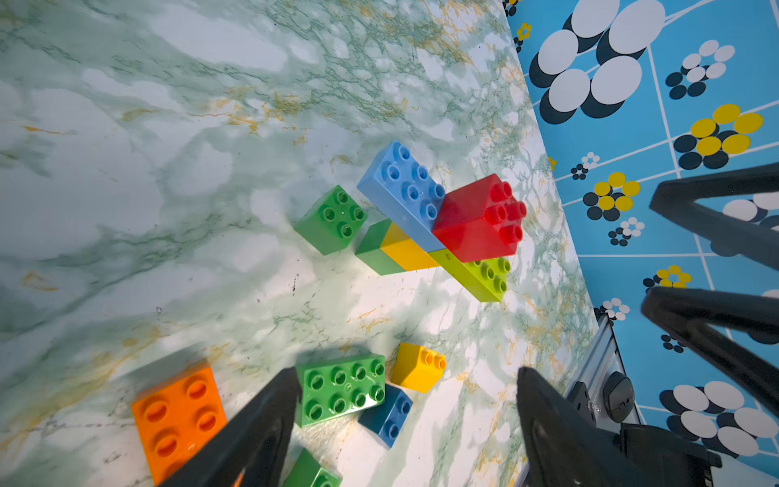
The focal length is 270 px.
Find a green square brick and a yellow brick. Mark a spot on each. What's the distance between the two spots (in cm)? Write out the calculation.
Green square brick: at (369, 252), depth ≈ 22.3 cm
Yellow brick: at (420, 364), depth ≈ 22.4 cm
Offset in the image plane ≈ 9.6 cm
Depth offset = 22.4 − 22.3 = 0.1 cm
Distance = √(offset in the image plane² + depth offset²) = √(9.6² + 0.1²) = 9.6 cm
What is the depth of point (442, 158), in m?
0.340
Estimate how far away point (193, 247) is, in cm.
16.8
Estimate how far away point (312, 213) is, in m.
0.191
